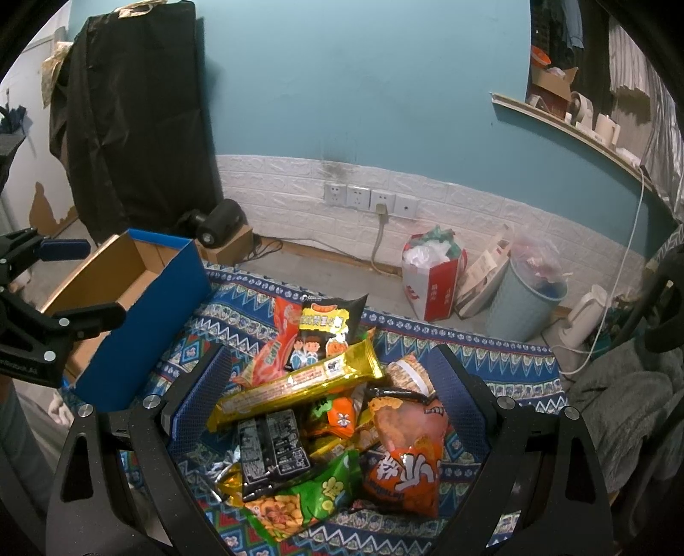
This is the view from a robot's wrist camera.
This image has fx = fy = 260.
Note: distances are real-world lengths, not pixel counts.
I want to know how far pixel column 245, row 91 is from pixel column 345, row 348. 36.6 inches
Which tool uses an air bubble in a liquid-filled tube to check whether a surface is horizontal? A spirit level
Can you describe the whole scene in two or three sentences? A gripper with dark blue pads reaches over a heap of shiny snack packets on a blue patterned cloth, beside an open cardboard box with blue sides. Behind the cloth are a bin with a plastic liner, a red and white bag or box holding plastic bags, and a row of wall sockets. The wall is blue above and white brick-patterned below, with a tall black-covered object at the left and a cluttered ledge at the right.
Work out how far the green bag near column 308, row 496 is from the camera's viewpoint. About 7.3 inches.
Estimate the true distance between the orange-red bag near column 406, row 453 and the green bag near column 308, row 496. About 4.0 inches.
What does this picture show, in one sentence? A pile of colourful packaged snacks lies on a patterned cloth between the two jaws of a gripper, with a blue-sided open box to the left.
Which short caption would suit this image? Gripper over a pile of snack packets
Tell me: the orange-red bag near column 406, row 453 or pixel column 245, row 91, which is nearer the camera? The orange-red bag near column 406, row 453 is in front.
